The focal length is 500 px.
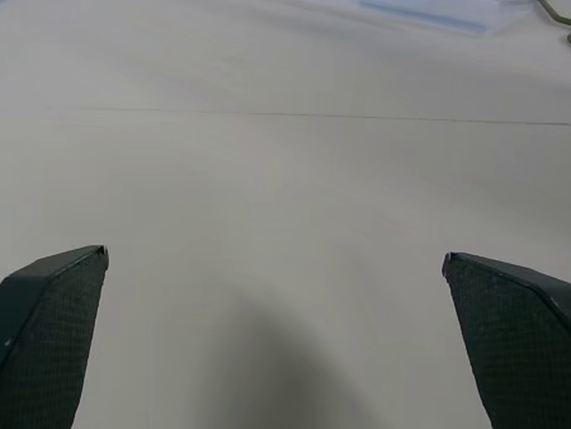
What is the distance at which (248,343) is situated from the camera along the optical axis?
5.56 inches

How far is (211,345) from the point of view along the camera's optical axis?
13.9 centimetres

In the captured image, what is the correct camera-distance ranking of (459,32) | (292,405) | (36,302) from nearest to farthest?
1. (36,302)
2. (292,405)
3. (459,32)

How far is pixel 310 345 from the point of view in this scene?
0.14m

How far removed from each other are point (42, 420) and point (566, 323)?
0.07 meters

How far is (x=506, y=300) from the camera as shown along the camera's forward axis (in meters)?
0.08

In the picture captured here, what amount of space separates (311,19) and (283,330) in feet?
1.13

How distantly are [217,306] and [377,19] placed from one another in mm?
347

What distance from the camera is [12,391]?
0.06 meters

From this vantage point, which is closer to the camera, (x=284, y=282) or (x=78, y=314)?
(x=78, y=314)

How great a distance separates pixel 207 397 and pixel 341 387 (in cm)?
3.5

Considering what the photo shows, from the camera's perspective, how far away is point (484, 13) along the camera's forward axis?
1.398ft

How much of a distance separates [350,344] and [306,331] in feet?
0.04

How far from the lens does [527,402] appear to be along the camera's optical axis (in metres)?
0.08

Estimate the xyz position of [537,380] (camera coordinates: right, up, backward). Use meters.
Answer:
(0.036, -0.024, -0.074)

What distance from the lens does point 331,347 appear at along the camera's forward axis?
142 mm

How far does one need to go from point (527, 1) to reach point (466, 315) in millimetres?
441

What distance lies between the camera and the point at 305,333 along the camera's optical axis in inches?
5.73

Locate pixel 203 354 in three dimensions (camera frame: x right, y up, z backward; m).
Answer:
(-0.023, -0.039, -0.136)

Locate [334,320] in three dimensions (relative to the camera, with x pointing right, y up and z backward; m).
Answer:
(0.014, -0.032, -0.150)

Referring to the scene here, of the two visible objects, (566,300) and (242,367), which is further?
(242,367)

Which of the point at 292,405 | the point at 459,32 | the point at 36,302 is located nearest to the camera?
the point at 36,302

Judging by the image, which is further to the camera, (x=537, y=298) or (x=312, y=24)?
(x=312, y=24)
